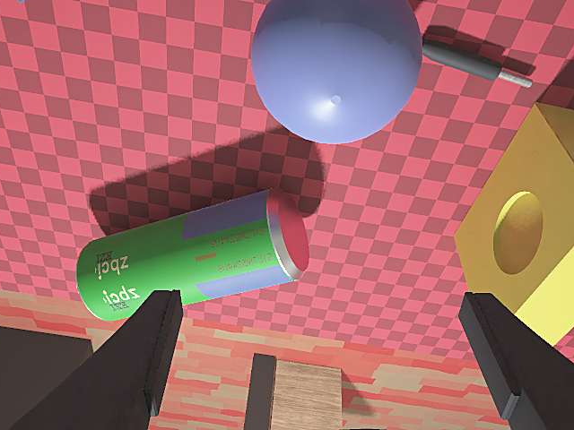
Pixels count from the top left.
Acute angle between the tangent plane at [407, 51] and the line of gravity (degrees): 36
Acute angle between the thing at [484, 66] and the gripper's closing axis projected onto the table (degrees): 17
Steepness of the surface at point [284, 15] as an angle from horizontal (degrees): 63
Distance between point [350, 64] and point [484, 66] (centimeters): 8.8
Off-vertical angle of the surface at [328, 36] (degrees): 53
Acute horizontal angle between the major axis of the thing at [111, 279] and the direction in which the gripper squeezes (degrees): 23
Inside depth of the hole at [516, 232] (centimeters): 0.3
